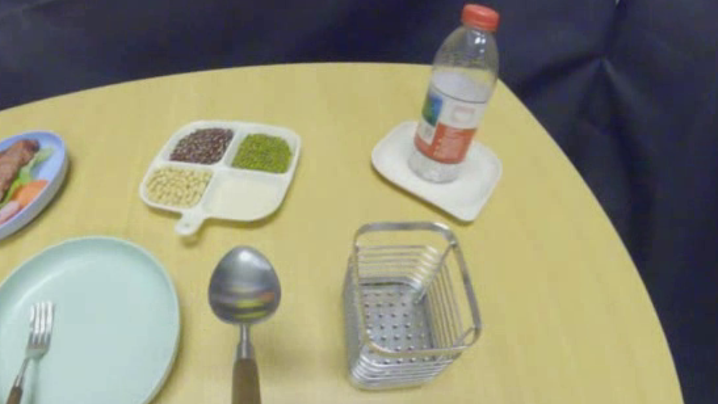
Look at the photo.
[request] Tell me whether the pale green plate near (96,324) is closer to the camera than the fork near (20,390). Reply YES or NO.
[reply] NO
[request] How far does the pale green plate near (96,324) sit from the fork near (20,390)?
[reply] around 3.9 inches
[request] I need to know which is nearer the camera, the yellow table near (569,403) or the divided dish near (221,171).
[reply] the yellow table
